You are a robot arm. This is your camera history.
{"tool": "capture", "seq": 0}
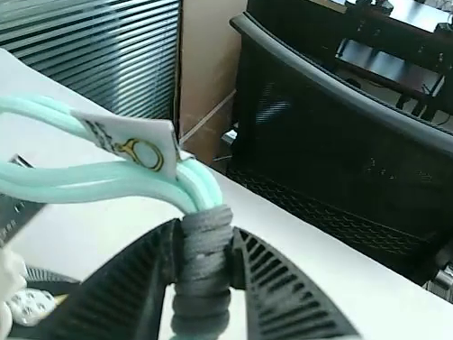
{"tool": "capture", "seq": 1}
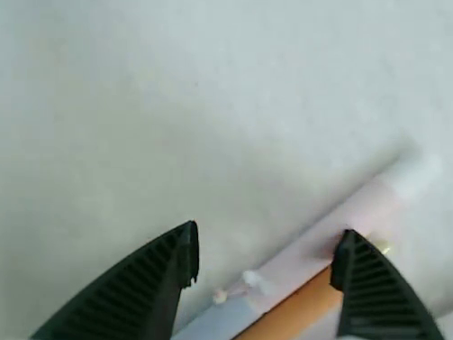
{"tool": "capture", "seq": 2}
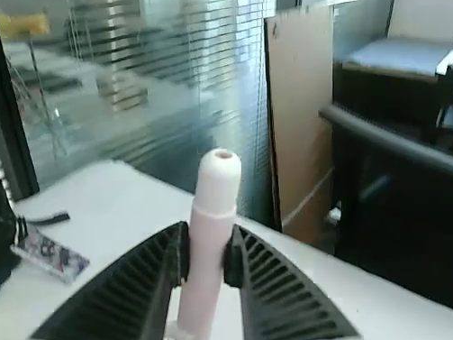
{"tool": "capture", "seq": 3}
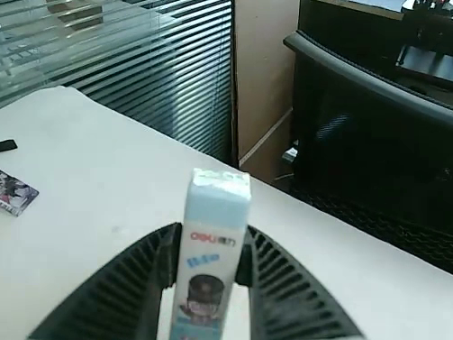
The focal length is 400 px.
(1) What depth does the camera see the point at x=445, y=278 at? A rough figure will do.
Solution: 0.53 metres
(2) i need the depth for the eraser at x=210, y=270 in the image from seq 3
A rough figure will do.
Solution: 0.13 metres
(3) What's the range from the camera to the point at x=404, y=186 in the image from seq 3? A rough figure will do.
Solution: 0.70 metres
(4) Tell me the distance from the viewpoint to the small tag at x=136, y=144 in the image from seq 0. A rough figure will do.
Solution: 0.12 metres
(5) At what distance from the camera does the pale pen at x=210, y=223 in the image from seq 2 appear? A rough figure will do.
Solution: 0.13 metres
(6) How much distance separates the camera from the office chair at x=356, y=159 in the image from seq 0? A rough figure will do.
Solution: 0.69 metres
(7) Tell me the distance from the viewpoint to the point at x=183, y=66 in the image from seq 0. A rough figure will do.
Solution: 1.31 metres
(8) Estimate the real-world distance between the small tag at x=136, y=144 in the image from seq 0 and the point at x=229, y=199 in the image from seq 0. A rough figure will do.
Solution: 0.48 metres
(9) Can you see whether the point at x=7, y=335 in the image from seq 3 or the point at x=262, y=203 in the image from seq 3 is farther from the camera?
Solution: the point at x=262, y=203 in the image from seq 3
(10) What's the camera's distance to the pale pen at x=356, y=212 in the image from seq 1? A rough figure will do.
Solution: 0.16 metres
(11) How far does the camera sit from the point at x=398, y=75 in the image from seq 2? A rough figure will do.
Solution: 1.64 metres
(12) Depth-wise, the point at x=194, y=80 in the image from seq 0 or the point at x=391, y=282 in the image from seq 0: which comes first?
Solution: the point at x=391, y=282 in the image from seq 0
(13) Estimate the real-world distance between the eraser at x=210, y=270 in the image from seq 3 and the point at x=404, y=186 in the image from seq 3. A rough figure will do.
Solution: 0.65 metres
